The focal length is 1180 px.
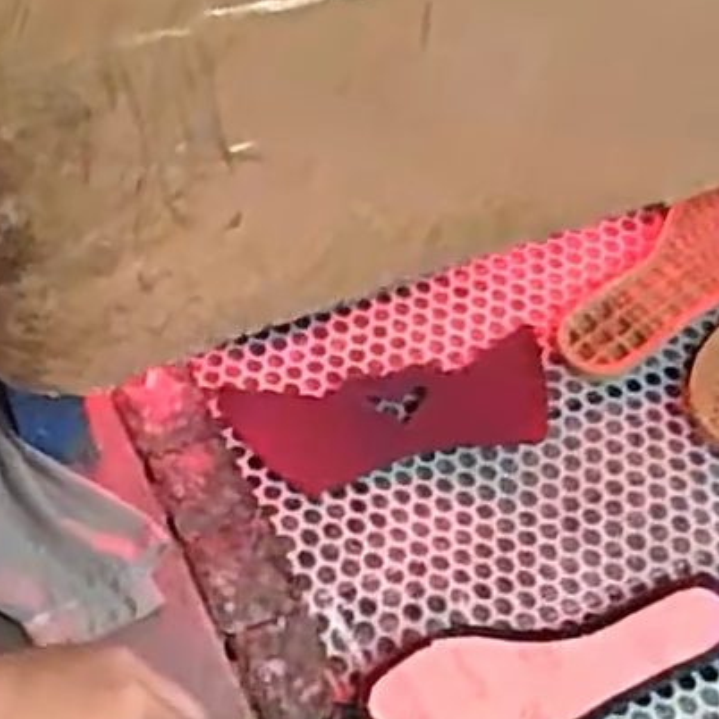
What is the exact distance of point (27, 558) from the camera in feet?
2.117

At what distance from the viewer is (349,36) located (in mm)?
510

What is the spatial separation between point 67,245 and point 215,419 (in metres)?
0.242

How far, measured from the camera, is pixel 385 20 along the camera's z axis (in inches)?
20.15

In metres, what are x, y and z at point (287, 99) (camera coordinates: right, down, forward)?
(-0.032, -0.112, 0.524)

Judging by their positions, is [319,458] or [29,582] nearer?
[29,582]

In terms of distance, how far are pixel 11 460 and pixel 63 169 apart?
230 millimetres

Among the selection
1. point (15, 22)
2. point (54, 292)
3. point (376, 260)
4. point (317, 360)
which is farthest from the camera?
point (317, 360)

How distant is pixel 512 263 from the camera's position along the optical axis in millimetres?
841

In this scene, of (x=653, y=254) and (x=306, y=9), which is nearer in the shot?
(x=306, y=9)

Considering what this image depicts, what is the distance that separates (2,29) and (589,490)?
0.459 meters

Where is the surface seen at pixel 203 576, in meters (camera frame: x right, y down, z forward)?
(-0.094, 0.130, 0.692)

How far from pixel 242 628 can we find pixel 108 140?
0.311m

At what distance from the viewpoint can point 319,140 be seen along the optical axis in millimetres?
545

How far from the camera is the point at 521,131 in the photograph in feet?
1.961

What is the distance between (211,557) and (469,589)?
0.155m

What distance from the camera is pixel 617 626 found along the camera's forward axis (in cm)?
67.4

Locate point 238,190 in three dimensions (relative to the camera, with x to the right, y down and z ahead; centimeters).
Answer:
(-5.7, -7.7, 55.3)

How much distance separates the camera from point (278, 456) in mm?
736

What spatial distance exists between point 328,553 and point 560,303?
0.260 meters

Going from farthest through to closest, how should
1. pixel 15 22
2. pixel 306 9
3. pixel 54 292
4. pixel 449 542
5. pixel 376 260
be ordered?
pixel 449 542
pixel 376 260
pixel 54 292
pixel 306 9
pixel 15 22

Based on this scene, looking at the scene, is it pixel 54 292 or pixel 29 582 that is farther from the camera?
pixel 29 582

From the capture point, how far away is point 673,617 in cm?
68.9
